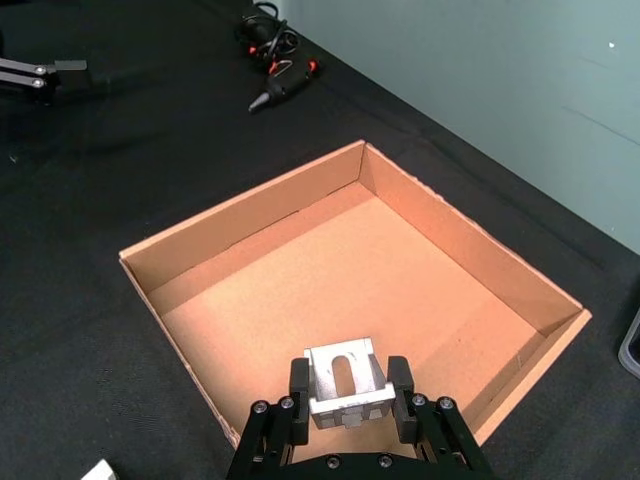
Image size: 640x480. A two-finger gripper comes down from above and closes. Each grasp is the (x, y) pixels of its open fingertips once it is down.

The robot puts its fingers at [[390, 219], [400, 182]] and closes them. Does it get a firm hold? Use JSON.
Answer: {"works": true}

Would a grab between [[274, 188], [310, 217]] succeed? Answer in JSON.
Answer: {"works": true}

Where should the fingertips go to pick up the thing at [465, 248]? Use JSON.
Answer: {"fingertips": [[483, 348], [563, 409]]}

